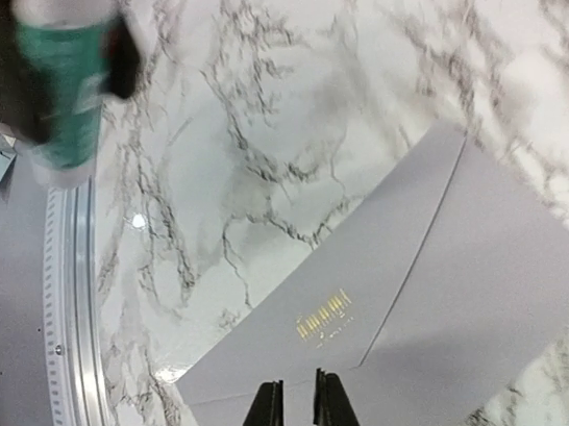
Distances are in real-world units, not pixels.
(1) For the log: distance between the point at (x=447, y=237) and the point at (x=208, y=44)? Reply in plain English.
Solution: It's about 24.5cm.
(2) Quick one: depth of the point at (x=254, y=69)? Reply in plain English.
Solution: About 24.2cm.
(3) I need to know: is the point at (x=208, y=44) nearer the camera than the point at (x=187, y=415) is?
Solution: No.
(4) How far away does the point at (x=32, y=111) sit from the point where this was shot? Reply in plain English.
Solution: It's 5.4cm away.
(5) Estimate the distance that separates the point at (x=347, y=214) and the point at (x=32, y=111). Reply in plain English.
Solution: Roughly 14.9cm.
